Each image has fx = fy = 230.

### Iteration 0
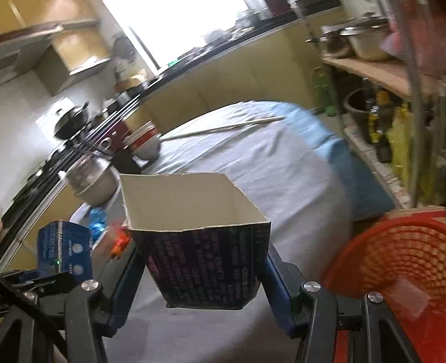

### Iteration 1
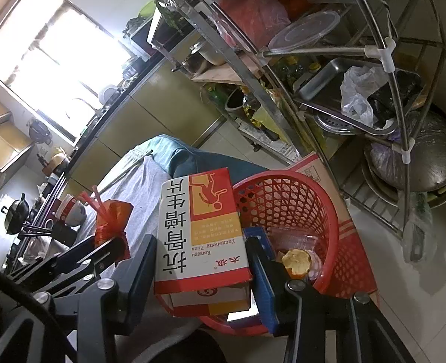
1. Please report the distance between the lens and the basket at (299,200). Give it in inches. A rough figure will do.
14 in
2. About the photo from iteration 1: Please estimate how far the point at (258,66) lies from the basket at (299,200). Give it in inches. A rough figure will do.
13 in
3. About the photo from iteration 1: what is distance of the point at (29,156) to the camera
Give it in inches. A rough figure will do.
73 in
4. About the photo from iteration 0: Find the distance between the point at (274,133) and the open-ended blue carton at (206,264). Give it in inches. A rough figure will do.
16 in
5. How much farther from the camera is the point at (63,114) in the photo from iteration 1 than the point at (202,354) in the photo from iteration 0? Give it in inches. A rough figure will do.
68 in
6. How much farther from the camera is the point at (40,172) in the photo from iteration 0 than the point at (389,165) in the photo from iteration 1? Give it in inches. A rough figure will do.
11 in
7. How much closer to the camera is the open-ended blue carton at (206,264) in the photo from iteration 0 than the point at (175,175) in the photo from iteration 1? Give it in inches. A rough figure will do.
14 in
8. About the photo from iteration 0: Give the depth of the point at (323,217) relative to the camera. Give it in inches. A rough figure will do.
10 in
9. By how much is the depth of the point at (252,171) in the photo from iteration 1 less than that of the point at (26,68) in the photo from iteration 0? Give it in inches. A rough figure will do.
21 in
